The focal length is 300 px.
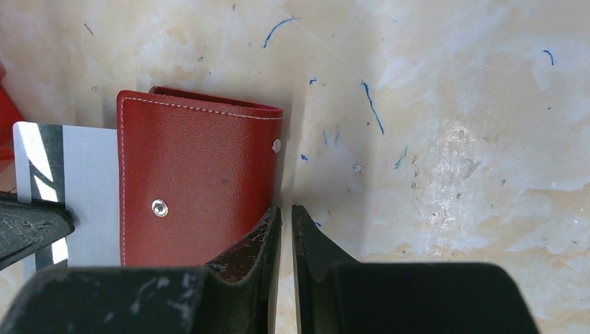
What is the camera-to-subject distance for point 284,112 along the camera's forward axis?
142 millimetres

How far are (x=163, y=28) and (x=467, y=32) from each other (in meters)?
0.137

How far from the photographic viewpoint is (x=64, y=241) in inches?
5.90

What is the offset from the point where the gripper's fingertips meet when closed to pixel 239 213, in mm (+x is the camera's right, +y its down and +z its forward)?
(-22, 0, -10)

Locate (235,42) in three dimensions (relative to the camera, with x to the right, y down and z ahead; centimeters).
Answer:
(-2.8, -5.9, 14.1)

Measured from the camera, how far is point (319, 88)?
0.136 metres

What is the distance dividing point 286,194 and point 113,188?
0.087 meters

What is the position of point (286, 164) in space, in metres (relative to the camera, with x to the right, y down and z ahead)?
(-0.004, -0.002, 0.148)

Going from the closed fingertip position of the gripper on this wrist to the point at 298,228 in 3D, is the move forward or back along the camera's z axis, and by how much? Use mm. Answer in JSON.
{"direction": "back", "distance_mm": 35}

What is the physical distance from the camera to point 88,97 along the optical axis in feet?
0.552

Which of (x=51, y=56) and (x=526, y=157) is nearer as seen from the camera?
(x=526, y=157)

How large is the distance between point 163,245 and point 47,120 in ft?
0.368

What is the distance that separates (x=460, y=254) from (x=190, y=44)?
162 millimetres

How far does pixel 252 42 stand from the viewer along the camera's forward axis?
13.9 cm

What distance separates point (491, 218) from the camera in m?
0.131

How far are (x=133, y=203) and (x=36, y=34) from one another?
0.379ft

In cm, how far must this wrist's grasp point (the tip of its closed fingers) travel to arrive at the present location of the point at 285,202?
0.6

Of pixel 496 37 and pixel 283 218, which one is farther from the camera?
pixel 283 218

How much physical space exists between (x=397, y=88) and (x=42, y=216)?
171 mm

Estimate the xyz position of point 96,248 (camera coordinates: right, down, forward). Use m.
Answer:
(-0.105, 0.042, 0.156)

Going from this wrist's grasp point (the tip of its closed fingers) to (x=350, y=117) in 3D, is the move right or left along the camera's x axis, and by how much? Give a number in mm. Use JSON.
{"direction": "right", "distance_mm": 29}

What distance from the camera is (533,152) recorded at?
0.396 ft

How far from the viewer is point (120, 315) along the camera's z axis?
30mm

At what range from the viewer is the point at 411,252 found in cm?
14.3

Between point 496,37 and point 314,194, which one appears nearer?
point 496,37
